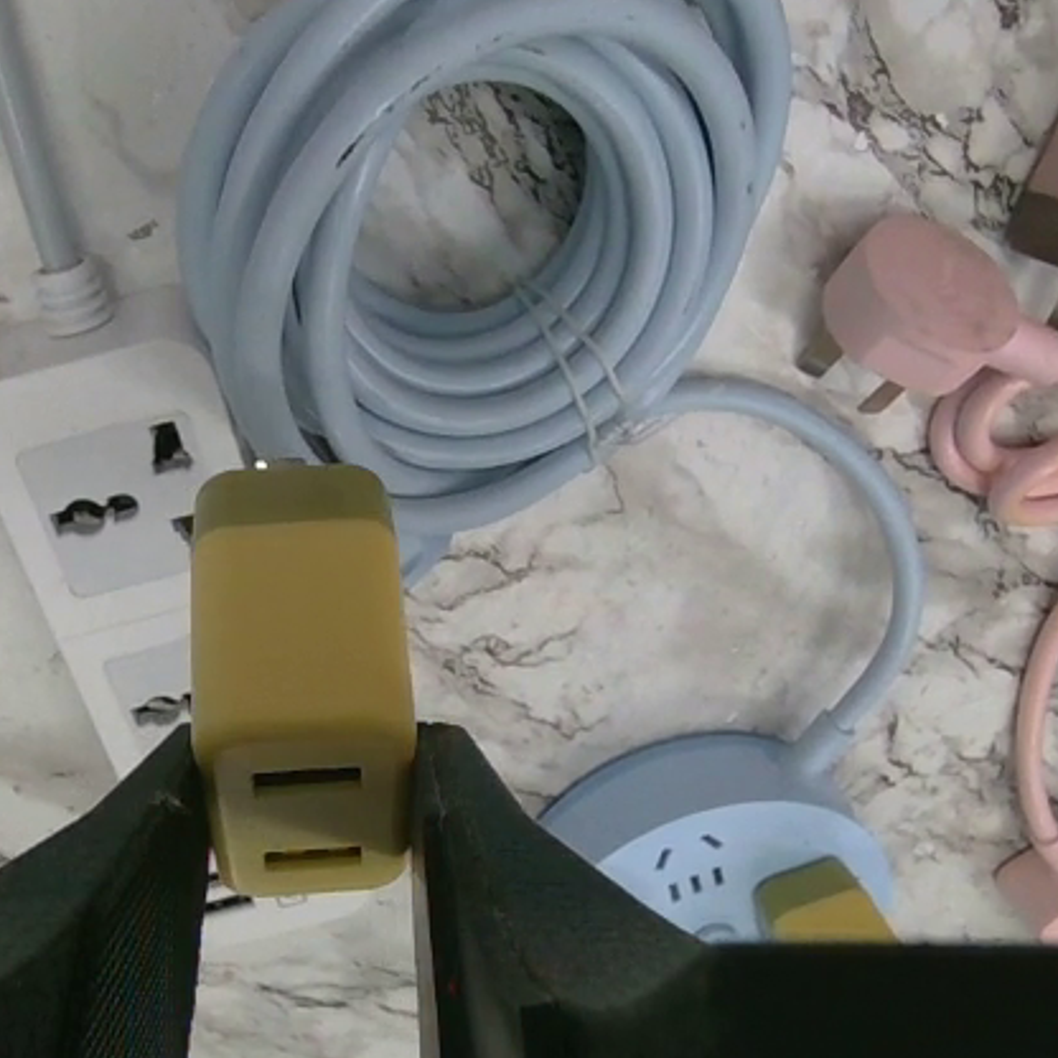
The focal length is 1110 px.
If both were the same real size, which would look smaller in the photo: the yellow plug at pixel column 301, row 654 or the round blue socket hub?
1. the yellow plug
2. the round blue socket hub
2. the round blue socket hub
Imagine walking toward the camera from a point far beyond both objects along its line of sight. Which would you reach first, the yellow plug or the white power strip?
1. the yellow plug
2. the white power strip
2. the white power strip
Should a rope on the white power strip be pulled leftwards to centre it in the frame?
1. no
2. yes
1. no
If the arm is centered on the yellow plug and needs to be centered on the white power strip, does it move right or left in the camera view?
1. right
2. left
2. left
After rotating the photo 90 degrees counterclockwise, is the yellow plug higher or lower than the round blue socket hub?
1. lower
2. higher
1. lower
